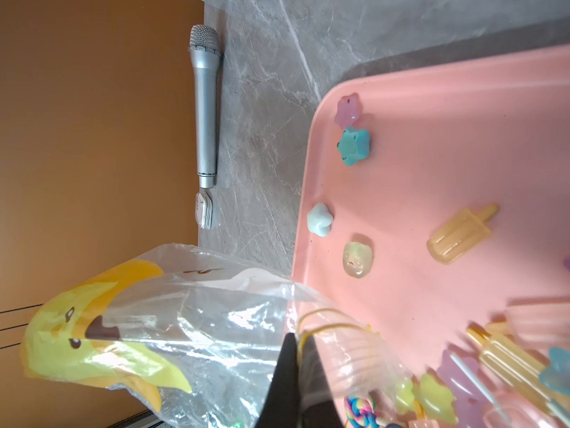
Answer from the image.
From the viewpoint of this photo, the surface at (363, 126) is 15.5 centimetres away.
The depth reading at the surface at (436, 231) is 12.1 centimetres.
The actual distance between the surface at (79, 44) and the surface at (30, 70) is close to 8.4 centimetres.
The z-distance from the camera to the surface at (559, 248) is 8.4 centimetres.
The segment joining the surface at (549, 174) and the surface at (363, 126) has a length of 9.4 centimetres.
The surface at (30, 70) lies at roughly 40.9 centimetres from the camera.
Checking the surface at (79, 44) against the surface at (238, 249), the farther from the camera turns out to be the surface at (79, 44).
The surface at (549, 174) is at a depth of 8.5 centimetres.
